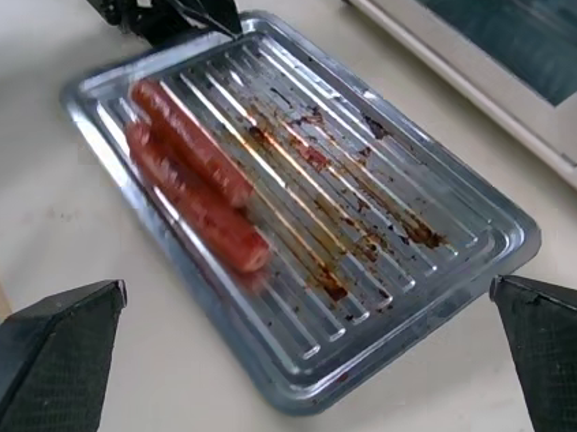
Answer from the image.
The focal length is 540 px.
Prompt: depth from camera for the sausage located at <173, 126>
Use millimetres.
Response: 285 mm.

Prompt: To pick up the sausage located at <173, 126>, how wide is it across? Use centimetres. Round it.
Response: 2 cm.

